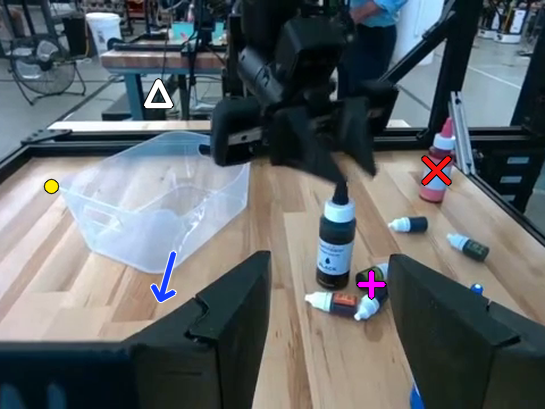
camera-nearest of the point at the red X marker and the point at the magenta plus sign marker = point at the magenta plus sign marker
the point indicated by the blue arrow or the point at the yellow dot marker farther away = point at the yellow dot marker
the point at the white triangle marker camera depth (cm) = 201.9
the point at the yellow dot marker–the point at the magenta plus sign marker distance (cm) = 48.9
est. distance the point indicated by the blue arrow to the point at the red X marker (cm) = 39.5
